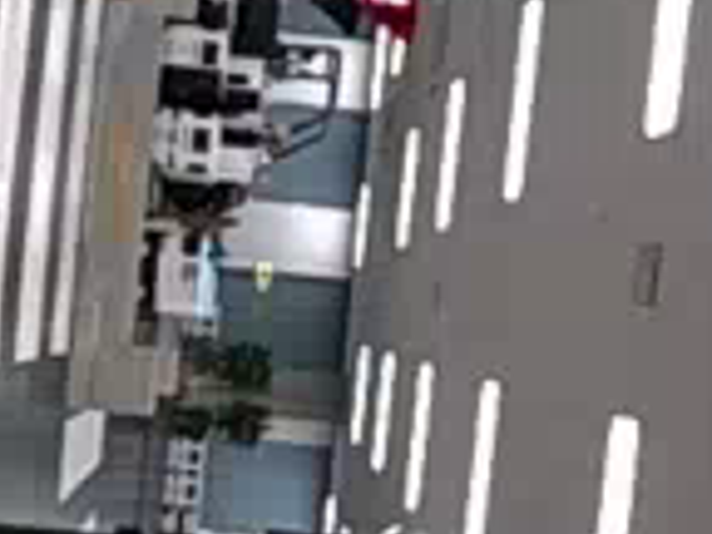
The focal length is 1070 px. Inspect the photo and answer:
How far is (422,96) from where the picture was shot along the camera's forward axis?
1048.0 cm

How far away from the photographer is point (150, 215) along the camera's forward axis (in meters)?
9.40

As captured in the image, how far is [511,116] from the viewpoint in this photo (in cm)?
704.1

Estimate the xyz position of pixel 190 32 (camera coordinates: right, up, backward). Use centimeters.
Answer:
(-141.7, 197.0, -911.9)

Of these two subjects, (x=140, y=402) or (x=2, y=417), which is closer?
(x=2, y=417)

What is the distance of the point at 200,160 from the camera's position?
9395 millimetres

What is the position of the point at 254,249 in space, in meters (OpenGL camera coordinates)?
(-1.302, 0.202, -13.473)

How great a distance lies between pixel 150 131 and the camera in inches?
301.63

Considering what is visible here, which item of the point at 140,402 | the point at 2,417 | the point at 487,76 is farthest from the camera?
the point at 487,76

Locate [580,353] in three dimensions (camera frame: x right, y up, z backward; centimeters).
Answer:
(105.3, -42.1, -519.3)

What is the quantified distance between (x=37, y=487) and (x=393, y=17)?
3.60 m

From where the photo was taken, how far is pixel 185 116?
9.24 m

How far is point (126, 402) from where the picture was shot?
6.72 metres

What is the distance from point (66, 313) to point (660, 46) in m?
3.52

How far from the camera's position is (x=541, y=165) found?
20.722 feet

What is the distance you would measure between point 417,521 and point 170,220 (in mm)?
3434

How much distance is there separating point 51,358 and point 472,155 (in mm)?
3660

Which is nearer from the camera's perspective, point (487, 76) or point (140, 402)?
point (140, 402)

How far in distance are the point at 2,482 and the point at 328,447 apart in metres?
8.54

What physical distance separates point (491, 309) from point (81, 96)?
2.88 m

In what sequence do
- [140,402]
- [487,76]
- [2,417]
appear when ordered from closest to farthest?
1. [2,417]
2. [140,402]
3. [487,76]

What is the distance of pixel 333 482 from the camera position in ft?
42.32
